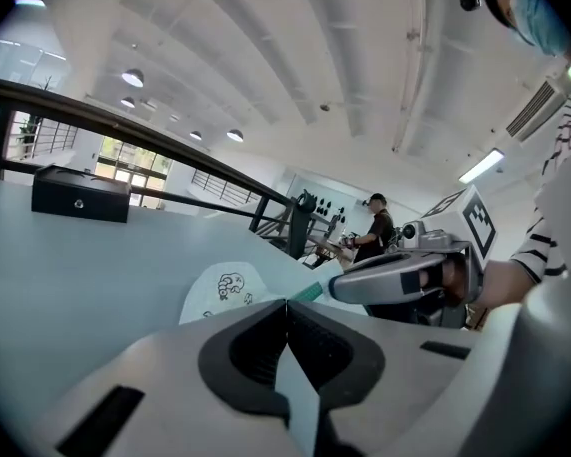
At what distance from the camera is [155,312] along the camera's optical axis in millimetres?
154

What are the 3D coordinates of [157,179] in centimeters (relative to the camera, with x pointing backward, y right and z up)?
(-469.9, -494.9, 188.9)

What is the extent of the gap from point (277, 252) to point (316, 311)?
56.1 centimetres

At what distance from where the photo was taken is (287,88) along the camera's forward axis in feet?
9.79

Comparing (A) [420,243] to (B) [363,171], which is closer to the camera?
(A) [420,243]

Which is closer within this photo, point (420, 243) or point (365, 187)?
point (420, 243)

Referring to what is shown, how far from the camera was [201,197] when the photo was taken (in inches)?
234.92

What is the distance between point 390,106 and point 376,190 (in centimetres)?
206.3

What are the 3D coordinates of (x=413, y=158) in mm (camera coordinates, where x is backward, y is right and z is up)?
(-3155, 3458, 1893)

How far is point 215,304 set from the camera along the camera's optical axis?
0.565 ft

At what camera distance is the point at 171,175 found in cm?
518.8

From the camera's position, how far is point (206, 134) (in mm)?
5742

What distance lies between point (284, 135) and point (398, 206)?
423.0cm

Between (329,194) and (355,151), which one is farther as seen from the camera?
(329,194)

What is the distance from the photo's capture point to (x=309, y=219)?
1481 mm

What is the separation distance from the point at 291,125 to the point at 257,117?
4.097 feet

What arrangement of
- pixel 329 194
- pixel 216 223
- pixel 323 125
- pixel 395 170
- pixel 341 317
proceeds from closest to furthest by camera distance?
pixel 341 317
pixel 216 223
pixel 395 170
pixel 323 125
pixel 329 194

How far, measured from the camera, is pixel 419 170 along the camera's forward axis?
3.10 meters

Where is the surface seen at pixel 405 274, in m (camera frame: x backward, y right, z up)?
(-0.100, 0.096, -0.037)

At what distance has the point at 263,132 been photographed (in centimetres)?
509.7

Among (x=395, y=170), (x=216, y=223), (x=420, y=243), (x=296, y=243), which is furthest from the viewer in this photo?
(x=395, y=170)

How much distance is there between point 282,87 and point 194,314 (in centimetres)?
475.6

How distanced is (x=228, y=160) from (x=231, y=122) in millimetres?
1613
